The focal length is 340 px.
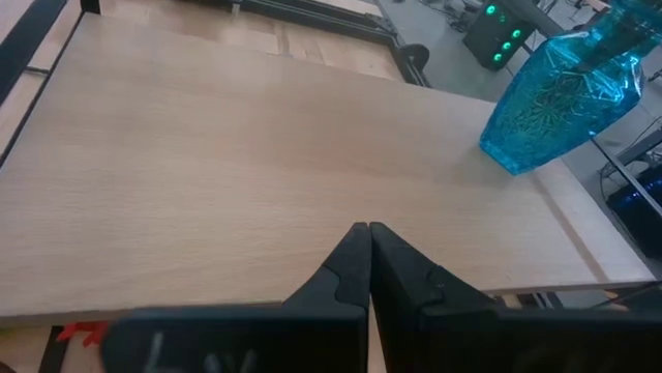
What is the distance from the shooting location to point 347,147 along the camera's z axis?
0.223 meters

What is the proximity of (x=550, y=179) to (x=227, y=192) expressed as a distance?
275mm

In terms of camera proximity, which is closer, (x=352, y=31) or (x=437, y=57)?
(x=352, y=31)

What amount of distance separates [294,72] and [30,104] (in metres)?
0.159

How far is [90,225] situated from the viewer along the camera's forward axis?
0.445 feet

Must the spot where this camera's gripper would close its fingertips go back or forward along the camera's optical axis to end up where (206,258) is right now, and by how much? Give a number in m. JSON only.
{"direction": "forward", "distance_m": 0.035}

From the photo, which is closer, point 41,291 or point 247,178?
point 41,291

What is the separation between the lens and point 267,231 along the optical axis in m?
0.163

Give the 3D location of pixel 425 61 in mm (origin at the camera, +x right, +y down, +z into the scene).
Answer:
(191, -248, 672)

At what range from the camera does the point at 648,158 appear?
2611 millimetres

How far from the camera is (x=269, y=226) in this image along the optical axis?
16.6 cm

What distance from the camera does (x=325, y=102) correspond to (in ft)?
0.809

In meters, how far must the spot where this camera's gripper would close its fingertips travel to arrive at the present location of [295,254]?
0.060

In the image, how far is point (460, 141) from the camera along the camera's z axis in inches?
10.98

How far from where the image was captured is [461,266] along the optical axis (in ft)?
0.631

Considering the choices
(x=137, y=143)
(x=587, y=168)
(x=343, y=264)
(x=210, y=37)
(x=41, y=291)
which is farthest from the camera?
(x=587, y=168)

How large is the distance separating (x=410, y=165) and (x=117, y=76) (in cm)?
19.0

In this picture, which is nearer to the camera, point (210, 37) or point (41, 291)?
point (41, 291)

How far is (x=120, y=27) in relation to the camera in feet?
0.713

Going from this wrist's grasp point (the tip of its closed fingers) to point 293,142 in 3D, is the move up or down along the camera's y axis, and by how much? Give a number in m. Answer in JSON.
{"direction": "up", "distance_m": 0.045}

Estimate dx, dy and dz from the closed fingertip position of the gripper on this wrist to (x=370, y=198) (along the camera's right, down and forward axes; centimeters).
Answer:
(1.3, -1.0, 9.2)

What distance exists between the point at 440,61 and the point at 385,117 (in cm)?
301.3

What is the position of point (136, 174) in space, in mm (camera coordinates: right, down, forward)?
(-92, -5, 157)

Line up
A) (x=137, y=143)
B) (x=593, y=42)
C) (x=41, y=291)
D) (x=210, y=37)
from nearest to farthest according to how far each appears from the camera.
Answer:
(x=41, y=291) → (x=137, y=143) → (x=593, y=42) → (x=210, y=37)

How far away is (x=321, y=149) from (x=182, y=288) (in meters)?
0.115

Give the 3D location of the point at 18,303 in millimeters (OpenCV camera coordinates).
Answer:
(-106, 40, 112)

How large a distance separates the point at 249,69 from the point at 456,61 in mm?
3266
